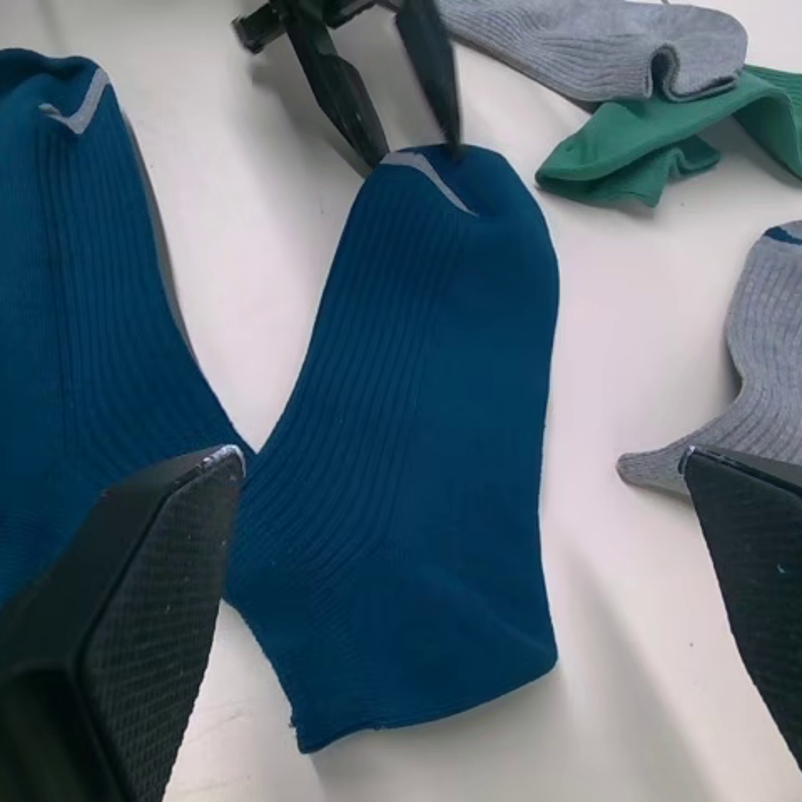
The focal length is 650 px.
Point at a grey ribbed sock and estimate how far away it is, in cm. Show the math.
Position in the image: (592, 50)
Edges: (483, 50), (744, 50)
Size in pixels = 744 - 483 = 261 px
True size: about 11.6 cm
Distance = focal length * true size / size in pixels = 650 * 11.6 / 261 = 28.9 cm
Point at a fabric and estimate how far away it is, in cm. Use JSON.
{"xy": [385, 575], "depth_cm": 17.4}
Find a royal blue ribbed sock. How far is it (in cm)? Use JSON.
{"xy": [57, 383], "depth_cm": 18.4}
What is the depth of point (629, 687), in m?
0.172
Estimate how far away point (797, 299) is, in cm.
24.4
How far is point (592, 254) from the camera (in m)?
0.247
